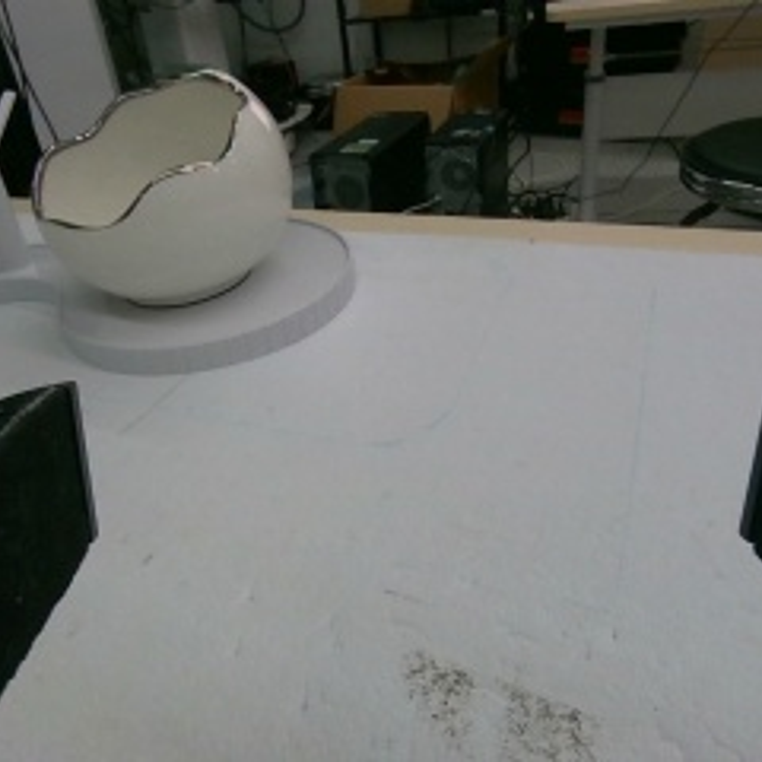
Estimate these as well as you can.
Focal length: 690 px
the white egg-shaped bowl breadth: 0.123 m
